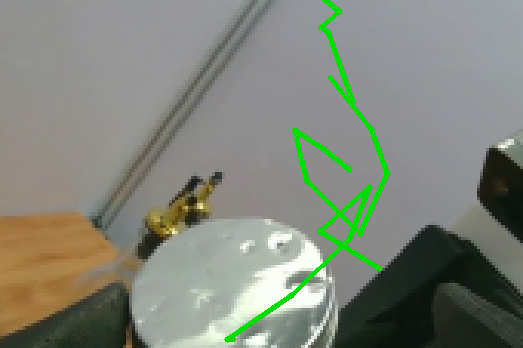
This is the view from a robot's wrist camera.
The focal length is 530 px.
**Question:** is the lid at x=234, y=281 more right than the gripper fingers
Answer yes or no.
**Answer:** No

